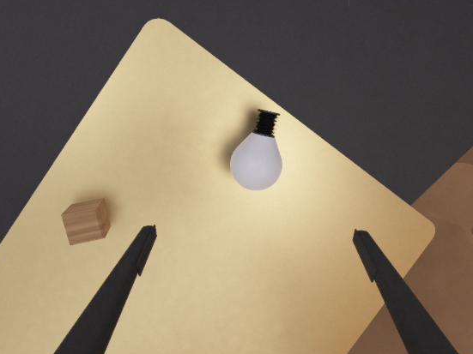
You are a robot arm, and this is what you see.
Work out how far the bulb is from the camera's viewpoint. 19.9 centimetres
how much do we shift the wrist sideways to center the fingers on the cube left by 10.8 centimetres
How much lateral travel brings the tool tip in line with the bulb? right by 0.3 centimetres
Tell me whether the spot at pixel (148,135) sits left of the fingers. yep
In this image, how far are the gripper's fingertips from the spot at pixel (253,214)? 10.7 centimetres
Please say distance from gripper finger tip until the spot at pixel (301,210). 12.3 centimetres
